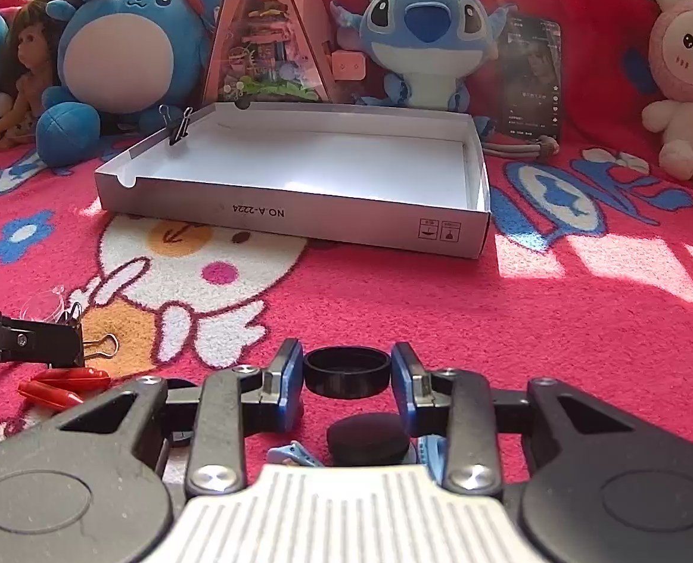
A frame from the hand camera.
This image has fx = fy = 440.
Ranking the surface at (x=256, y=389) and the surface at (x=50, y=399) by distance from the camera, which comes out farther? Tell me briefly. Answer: My answer is the surface at (x=50, y=399).
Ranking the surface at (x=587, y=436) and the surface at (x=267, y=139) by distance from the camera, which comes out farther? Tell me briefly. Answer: My answer is the surface at (x=267, y=139).
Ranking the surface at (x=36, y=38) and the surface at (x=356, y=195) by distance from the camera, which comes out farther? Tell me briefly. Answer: My answer is the surface at (x=36, y=38).
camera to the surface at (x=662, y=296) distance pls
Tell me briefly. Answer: 10 in from the camera.
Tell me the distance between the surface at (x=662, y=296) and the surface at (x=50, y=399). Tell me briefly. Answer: 14 in
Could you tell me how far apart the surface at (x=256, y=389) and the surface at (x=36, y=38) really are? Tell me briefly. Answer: It comes to 24 in.
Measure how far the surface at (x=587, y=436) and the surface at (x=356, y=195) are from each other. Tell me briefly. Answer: 12 in or so.
